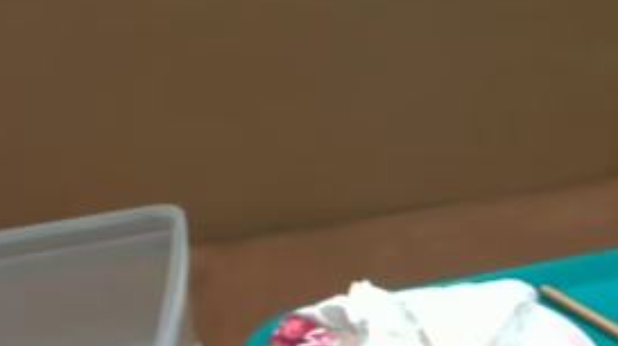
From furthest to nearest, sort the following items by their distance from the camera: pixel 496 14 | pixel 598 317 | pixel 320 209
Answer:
pixel 320 209
pixel 496 14
pixel 598 317

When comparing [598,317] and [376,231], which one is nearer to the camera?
[598,317]

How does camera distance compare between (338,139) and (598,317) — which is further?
(338,139)

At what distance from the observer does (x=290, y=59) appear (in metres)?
0.60

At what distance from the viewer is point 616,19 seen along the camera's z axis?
59.5 centimetres

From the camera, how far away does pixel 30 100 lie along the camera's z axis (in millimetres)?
600

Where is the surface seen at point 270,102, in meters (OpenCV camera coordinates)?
(-0.029, -0.057, 0.607)

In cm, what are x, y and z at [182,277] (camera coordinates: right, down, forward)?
(-6.0, 5.0, 36.0)

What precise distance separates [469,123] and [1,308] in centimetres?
38.0

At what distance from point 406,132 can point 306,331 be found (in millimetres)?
277

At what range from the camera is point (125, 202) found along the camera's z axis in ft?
2.08

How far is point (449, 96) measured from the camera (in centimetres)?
61.2

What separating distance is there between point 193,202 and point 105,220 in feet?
0.65

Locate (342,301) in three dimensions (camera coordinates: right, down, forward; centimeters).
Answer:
(1.8, 6.6, 37.6)

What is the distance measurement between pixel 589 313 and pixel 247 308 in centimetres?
23.7

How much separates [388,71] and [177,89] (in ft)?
0.55

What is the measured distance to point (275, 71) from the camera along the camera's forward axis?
0.60 meters

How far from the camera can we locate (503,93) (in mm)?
613

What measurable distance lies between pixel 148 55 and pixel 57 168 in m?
0.12

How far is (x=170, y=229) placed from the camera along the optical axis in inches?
17.42

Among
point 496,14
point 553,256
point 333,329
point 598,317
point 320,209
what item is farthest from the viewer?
point 320,209

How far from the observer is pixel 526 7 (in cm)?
58.8

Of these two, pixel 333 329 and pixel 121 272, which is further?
pixel 121 272
